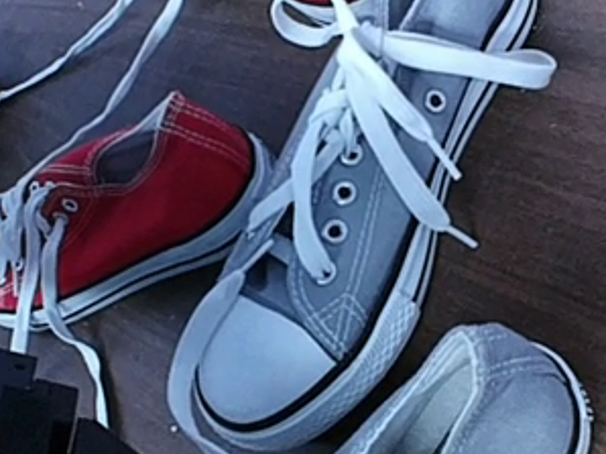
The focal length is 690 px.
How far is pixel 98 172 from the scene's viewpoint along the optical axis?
34.0 cm

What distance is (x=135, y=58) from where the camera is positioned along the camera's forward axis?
17.67 inches

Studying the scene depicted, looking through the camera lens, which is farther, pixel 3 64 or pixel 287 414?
pixel 3 64

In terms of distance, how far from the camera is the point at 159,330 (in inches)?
13.88

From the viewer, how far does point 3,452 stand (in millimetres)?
158

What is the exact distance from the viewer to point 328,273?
257mm

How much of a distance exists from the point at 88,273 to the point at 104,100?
0.153 meters

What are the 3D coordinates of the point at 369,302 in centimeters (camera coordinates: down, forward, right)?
(2.8, 25.5, 2.4)

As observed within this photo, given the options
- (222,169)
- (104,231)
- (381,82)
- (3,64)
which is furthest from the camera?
(3,64)

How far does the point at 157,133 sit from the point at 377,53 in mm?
108

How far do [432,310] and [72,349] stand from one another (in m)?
0.220

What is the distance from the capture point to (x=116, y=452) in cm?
19.9

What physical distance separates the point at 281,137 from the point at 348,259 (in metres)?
0.116

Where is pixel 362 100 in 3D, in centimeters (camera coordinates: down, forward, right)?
(-4.5, 24.3, 2.1)

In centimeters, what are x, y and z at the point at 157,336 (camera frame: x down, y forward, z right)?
(5.7, 35.2, -7.6)

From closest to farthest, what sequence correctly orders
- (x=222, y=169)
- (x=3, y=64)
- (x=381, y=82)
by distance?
(x=381, y=82)
(x=222, y=169)
(x=3, y=64)

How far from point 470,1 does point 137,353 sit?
0.240m

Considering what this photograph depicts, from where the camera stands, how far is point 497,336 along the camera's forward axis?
189 mm

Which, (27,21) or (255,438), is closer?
(255,438)

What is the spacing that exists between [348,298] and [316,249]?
0.071ft

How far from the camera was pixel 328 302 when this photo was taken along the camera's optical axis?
253 millimetres

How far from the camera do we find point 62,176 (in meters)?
0.349

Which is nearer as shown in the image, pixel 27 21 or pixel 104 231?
pixel 104 231
